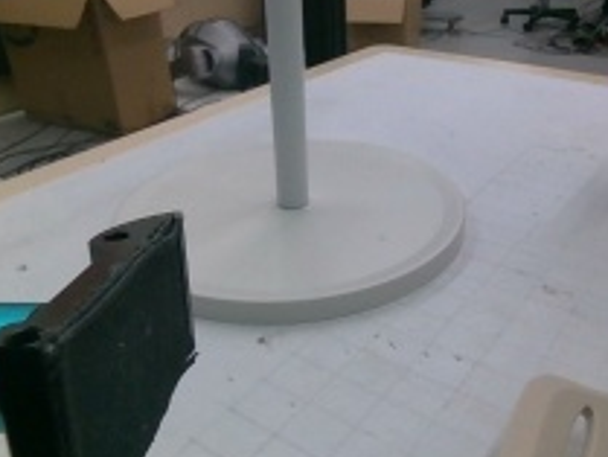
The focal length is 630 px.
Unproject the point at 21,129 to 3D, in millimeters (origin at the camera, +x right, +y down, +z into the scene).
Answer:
(-1035, -368, 2452)

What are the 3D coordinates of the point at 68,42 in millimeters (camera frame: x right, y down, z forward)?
(-792, -634, 2227)

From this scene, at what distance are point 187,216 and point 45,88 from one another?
7.426ft

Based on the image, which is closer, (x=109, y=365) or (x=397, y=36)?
(x=109, y=365)

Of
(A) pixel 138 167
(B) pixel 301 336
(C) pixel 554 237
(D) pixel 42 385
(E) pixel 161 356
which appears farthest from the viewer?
(A) pixel 138 167

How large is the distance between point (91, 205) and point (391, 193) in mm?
194

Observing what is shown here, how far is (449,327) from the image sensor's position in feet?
0.959

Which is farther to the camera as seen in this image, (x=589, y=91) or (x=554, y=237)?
(x=589, y=91)

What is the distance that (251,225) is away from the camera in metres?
0.367

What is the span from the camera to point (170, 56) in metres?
2.628

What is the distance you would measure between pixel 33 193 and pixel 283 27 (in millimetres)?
224

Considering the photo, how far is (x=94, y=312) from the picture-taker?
70mm

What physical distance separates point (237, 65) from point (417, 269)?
236.9 cm

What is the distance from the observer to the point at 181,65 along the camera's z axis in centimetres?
261.3

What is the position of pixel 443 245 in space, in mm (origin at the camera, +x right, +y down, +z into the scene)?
(76, 9, 336)

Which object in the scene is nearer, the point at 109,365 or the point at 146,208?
the point at 109,365

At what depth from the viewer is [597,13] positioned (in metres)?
3.305

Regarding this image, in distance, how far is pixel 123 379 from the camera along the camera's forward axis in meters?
0.077

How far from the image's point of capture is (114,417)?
75 mm

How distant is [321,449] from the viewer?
237 mm

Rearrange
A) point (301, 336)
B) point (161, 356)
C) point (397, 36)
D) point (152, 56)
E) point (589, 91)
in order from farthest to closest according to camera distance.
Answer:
1. point (397, 36)
2. point (152, 56)
3. point (589, 91)
4. point (301, 336)
5. point (161, 356)

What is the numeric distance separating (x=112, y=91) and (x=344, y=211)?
2042 millimetres

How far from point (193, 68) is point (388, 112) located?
216.8 centimetres
